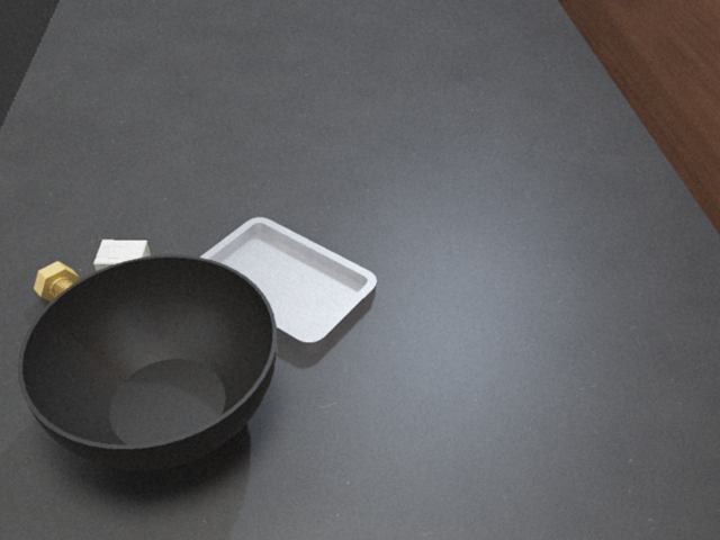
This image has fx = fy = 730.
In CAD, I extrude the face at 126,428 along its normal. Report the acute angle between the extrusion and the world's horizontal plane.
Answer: 90°
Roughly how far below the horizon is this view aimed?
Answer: 44°
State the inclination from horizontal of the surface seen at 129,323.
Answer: 54°
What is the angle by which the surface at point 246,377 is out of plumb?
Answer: 44°
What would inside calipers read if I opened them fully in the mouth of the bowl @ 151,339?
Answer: 0.135 metres
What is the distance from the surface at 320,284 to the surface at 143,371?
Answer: 0.139 metres
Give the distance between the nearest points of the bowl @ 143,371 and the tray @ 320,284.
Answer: 0.029 metres
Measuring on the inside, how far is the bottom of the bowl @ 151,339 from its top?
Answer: 0.060 metres
